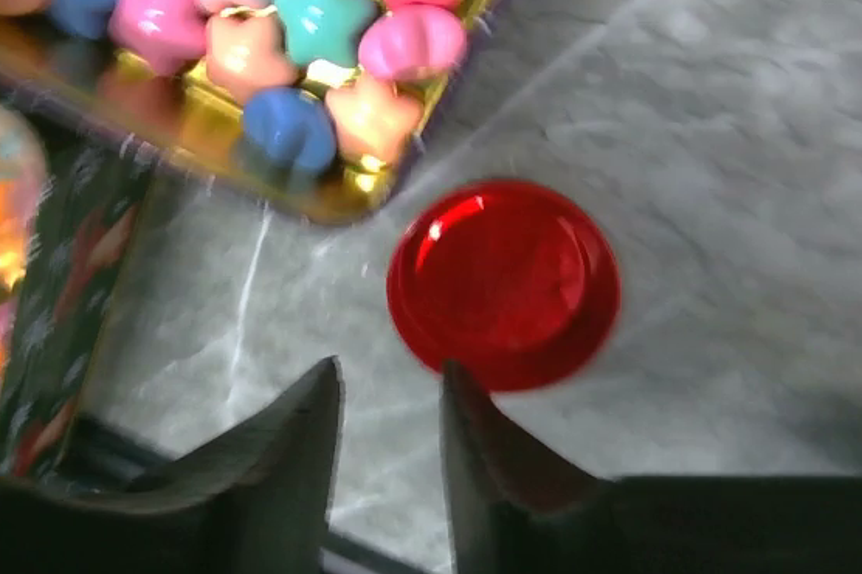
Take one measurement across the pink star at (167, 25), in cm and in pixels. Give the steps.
Real span ≈ 2.4 cm
Edge pixels: (109, 25), (205, 25)
Span in pixels = 205 − 109 = 96 px
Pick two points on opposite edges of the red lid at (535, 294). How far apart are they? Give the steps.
Real span ≈ 6.6 cm
Edge pixels: (399, 245), (613, 323)
Span in pixels = √((613 − 399)² + (323 − 245)²) = 228 px
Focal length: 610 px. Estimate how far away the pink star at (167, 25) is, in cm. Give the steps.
Distance = focal length × real span ÷ span in pixels = 610 × 2.4 ÷ 96 = 15.2 cm
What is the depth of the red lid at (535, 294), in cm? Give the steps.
Distance = focal length × real span ÷ span in pixels = 610 × 6.6 ÷ 228 = 17.7 cm
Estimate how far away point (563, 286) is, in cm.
17.7
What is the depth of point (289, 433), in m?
0.096
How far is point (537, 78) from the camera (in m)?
0.155
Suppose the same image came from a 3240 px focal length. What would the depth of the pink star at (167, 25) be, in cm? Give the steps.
Distance = focal length × real span ÷ span in pixels = 3240 × 2.4 ÷ 96 = 81.0 cm
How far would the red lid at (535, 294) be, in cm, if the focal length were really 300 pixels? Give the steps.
Distance = focal length × real span ÷ span in pixels = 300 × 6.6 ÷ 228 = 8.7 cm
